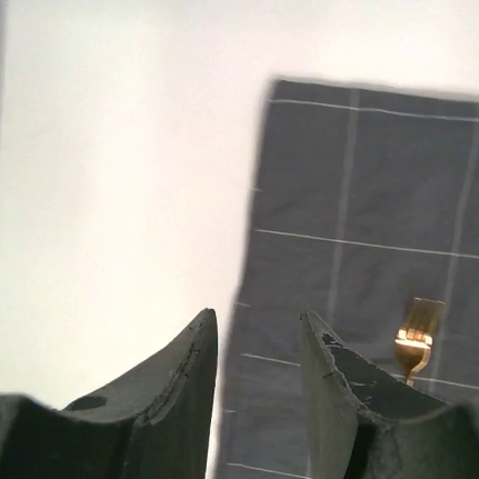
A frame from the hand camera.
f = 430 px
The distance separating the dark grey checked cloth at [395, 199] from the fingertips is 0.206 metres.
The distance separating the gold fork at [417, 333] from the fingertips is 0.213 metres.
